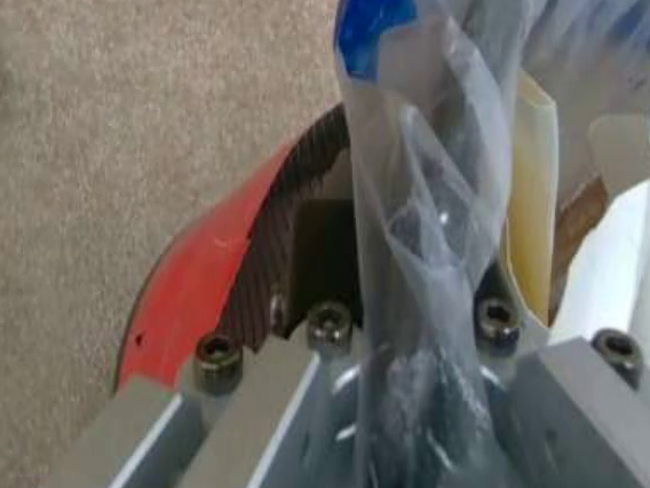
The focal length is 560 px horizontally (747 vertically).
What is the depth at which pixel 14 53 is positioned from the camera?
405 millimetres

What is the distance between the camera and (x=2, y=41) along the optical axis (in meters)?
0.404

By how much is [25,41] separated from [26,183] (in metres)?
0.085

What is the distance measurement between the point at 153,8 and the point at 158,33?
1.8cm

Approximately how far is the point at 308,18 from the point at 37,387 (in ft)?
1.033

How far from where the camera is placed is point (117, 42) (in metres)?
0.436

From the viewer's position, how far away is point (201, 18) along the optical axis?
466 mm

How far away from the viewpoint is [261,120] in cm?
46.7

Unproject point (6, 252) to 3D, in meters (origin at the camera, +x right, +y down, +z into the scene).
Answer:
(-0.216, 0.004, 0.379)

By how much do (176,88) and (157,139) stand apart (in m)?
0.038

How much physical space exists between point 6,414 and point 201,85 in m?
0.227

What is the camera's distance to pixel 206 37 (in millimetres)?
465

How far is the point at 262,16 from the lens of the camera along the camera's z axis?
488 mm

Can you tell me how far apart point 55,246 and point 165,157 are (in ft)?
0.303

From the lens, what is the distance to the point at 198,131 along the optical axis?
445mm

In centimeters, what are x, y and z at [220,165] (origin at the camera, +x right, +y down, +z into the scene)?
(-8.4, -4.8, 44.7)

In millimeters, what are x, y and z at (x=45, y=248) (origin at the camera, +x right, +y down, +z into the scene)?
(-194, 2, 388)

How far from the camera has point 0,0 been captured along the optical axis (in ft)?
1.343
